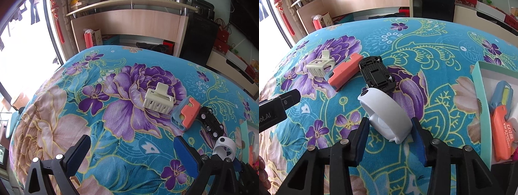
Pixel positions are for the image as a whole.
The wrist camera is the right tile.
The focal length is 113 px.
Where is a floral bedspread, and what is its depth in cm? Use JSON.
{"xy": [435, 47], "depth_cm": 19.2}
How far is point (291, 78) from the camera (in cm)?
20.5
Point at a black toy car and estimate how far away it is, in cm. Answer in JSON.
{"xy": [377, 75], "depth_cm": 14.4}
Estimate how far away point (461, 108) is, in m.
0.123
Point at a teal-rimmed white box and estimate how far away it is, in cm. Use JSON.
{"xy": [480, 93], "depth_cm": 11.5}
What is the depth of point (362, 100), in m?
0.102
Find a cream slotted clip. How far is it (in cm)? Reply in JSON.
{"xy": [320, 66], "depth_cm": 16.5}
